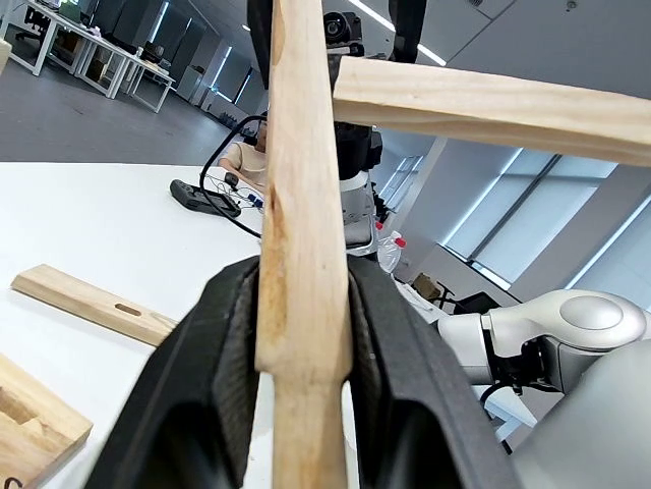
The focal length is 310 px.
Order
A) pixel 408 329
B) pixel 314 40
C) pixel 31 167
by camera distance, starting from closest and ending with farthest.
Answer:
1. pixel 408 329
2. pixel 314 40
3. pixel 31 167

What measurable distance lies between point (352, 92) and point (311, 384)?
0.433 ft

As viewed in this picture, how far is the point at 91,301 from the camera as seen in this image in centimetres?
31.9

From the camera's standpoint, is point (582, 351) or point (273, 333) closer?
point (273, 333)

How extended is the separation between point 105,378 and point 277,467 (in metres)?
0.292

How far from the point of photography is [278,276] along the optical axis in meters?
0.073

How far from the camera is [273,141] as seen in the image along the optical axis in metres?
0.091

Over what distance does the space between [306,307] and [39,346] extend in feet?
1.050

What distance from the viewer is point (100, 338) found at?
308 millimetres

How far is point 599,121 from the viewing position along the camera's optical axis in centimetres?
13.2

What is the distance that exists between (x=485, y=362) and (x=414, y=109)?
11.89 inches

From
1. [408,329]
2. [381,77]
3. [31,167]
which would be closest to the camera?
[408,329]

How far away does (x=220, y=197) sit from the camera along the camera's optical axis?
34.18 inches

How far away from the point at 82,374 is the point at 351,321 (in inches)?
12.00

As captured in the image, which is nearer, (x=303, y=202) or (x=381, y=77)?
(x=303, y=202)

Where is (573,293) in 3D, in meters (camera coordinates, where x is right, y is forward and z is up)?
(0.266, 0.325, -0.040)

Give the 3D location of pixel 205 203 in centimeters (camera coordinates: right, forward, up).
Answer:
(-28.7, 77.1, 13.1)

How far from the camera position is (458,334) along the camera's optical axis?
1.150 ft

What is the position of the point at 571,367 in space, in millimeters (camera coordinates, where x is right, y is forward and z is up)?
(235, 290, -105)

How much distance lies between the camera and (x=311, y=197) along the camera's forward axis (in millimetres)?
83

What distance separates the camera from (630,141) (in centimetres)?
13.0

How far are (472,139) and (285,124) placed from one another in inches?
3.87

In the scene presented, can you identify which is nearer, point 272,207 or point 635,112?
point 272,207
